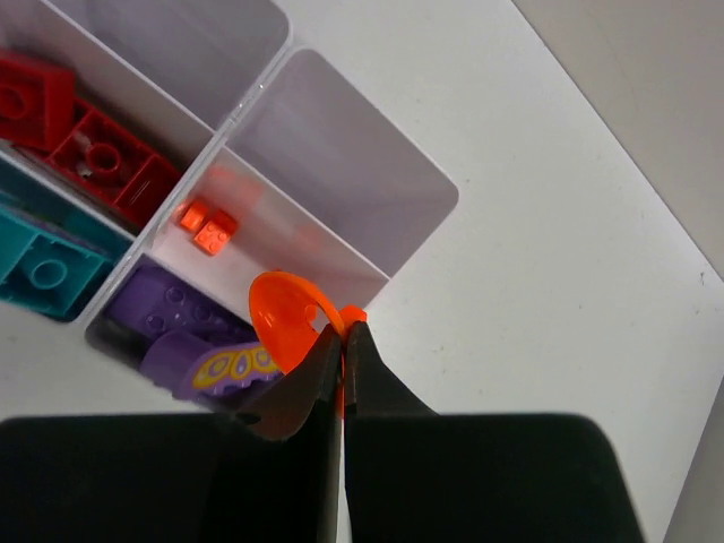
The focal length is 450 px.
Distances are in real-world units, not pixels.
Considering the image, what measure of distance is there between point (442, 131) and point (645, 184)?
26.2 cm

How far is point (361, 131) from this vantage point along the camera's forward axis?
20.0cm

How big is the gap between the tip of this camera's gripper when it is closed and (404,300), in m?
0.196

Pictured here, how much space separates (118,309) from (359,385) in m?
0.171

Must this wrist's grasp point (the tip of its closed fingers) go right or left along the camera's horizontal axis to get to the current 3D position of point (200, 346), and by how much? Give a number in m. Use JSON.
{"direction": "left", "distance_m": 0.066}

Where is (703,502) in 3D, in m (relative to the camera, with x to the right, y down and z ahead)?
(0.395, 0.266, 0.517)

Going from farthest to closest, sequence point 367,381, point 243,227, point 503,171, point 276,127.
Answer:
1. point 503,171
2. point 243,227
3. point 276,127
4. point 367,381

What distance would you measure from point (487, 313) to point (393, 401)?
0.311 m

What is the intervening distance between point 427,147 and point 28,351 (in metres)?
0.292

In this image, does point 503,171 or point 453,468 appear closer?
point 453,468

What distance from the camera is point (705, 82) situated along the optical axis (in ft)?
1.162

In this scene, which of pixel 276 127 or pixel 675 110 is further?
pixel 675 110

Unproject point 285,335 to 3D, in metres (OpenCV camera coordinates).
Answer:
(-0.027, 0.021, 0.154)

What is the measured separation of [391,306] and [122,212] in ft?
0.643

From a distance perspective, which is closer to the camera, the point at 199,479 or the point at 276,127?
the point at 199,479

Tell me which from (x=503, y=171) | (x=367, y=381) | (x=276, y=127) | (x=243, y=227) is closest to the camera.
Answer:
(x=367, y=381)

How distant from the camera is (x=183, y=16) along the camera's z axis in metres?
0.238

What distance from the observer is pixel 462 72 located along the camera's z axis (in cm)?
36.4

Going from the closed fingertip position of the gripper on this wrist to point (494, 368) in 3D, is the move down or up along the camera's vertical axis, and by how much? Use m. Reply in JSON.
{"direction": "down", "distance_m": 0.061}

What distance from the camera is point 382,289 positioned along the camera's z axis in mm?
207

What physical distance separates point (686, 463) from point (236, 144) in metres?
0.584

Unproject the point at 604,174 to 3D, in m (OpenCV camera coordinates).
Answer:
(0.239, -0.099, 0.441)

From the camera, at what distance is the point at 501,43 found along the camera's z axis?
1.252 feet

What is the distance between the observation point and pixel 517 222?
0.391m

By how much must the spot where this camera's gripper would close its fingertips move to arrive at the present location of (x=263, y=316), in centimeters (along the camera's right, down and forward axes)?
(-2.9, -0.5, 0.1)

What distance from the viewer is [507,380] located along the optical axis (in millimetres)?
388

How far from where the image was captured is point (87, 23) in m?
0.244
